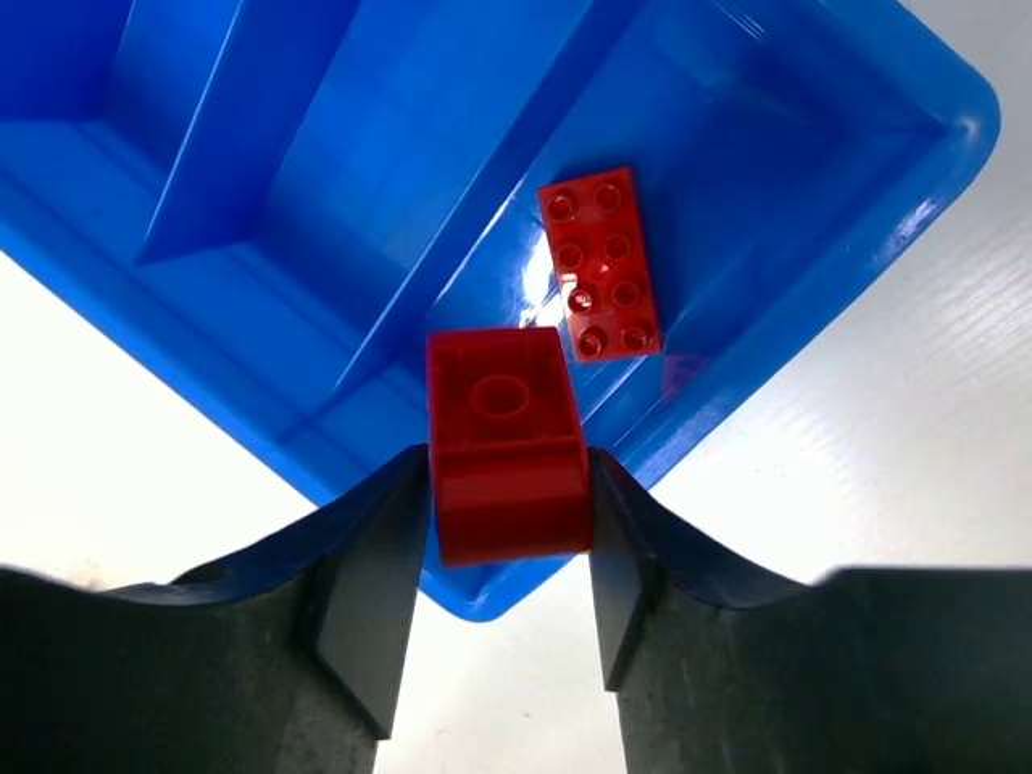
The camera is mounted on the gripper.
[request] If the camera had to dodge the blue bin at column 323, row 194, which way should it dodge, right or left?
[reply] right
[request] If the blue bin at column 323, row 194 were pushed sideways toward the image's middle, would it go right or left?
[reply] right
